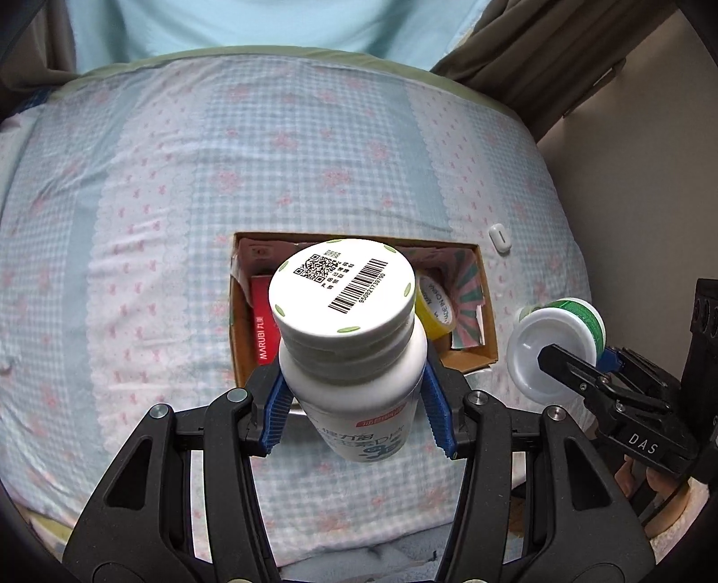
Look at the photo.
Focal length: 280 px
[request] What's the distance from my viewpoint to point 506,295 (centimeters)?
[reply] 47.6 cm
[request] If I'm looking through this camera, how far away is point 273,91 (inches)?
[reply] 16.6 in
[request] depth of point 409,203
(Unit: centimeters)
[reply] 44.6 cm
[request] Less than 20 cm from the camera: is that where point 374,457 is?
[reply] Yes
